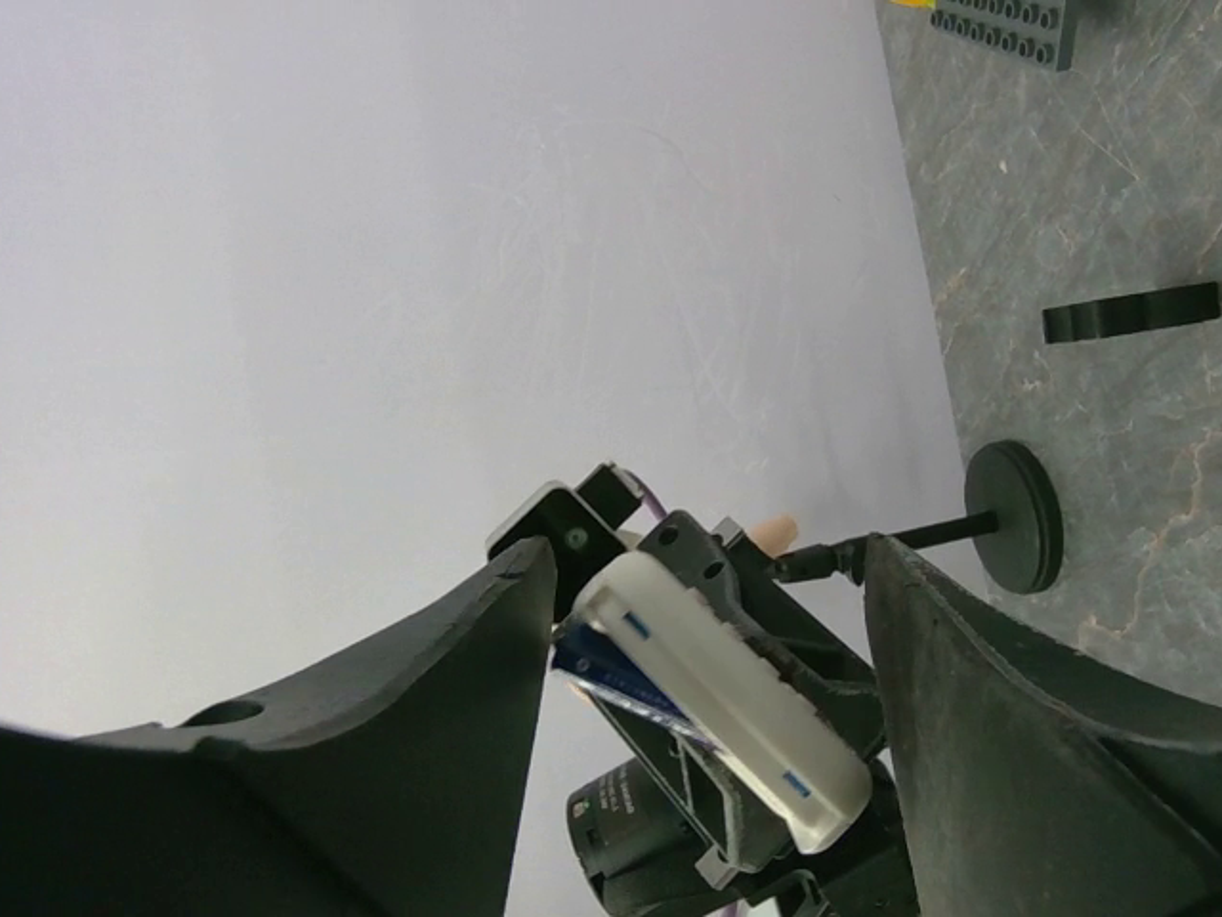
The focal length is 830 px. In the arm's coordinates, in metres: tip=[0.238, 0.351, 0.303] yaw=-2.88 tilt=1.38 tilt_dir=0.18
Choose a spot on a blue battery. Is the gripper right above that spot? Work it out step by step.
Blue battery: at (608, 669)
Where the gripper would land: right of the image
Error right in the image ≈ 0.022 m (as if seen from straight overhead; perspective puts the point's pixel left of the landing spot)
Error up in the image ≈ 0.005 m
Image right, in the arm's axes = (cos(yaw), sin(yaw)) = (cos(-2.88), sin(-2.88)) = (-0.966, -0.259)
Image up, in the arm's axes = (-sin(yaw), cos(yaw)) = (0.259, -0.966)
Move = error right × image right + error up × image up = 0.022 × (-0.966, -0.259) + 0.005 × (0.259, -0.966) = (-0.020, -0.011) m
Target = tip + move = (0.238, 0.351) + (-0.020, -0.011) = (0.218, 0.340) m
Distance to move = √((-0.020)² + (-0.011)²) = 0.023 m
Lined up (within 0.02 m)? 0.023 ≥ 0.02, so no
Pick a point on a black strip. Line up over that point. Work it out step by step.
Black strip: at (1133, 312)
Where the gripper would land: right of the image
Error right in the image ≈ -0.180 m
Error up in the image ≈ -0.106 m
Image right, in the arm's axes = (cos(yaw), sin(yaw)) = (cos(-2.88), sin(-2.88)) = (-0.966, -0.259)
Image up, in the arm's axes = (-sin(yaw), cos(yaw)) = (0.259, -0.966)
Move = error right × image right + error up × image up = -0.180 × (-0.966, -0.259) + (-0.106) × (0.259, -0.966) = (0.146, 0.149) m
Target = tip + move = (0.238, 0.351) + (0.146, 0.149) = (0.384, 0.500) m
Distance to move = √(0.146² + 0.149²) = 0.209 m
Lined up before the move (within 0.02 m)? 0.209 ≥ 0.02, so no
